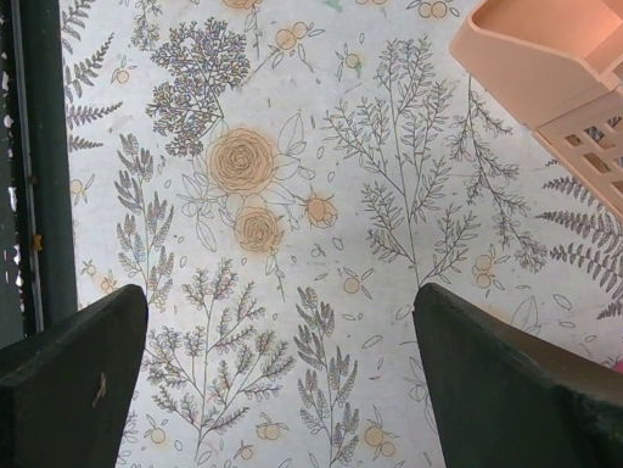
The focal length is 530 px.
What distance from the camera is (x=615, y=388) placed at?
7.6 centimetres

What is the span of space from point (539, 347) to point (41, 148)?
12.31 inches

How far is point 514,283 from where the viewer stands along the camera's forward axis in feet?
1.015

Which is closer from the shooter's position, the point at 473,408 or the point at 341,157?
the point at 473,408

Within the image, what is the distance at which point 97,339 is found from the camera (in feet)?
0.356

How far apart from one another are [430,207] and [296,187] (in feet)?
0.259

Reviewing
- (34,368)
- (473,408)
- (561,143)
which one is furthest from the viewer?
(561,143)

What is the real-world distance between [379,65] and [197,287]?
6.68 inches

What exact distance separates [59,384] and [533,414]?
78mm

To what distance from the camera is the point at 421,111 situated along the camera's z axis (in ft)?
1.020

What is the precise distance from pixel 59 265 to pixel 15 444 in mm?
268

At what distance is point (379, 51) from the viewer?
31.2cm

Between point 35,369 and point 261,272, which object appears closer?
point 35,369

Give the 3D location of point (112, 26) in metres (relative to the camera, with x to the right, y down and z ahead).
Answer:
(-0.123, -0.128, 0.315)

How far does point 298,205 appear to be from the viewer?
0.312 metres

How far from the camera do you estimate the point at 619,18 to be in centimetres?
30.7

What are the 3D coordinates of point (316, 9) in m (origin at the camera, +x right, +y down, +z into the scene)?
(0.003, -0.134, 0.313)

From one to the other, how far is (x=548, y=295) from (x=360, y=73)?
0.168m

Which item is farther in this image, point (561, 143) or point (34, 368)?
point (561, 143)

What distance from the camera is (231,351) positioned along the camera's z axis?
1.026 ft

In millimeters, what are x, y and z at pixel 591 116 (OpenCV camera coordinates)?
(130, -55, 249)

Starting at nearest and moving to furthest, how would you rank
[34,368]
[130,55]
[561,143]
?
[34,368] → [561,143] → [130,55]

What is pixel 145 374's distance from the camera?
0.314 m
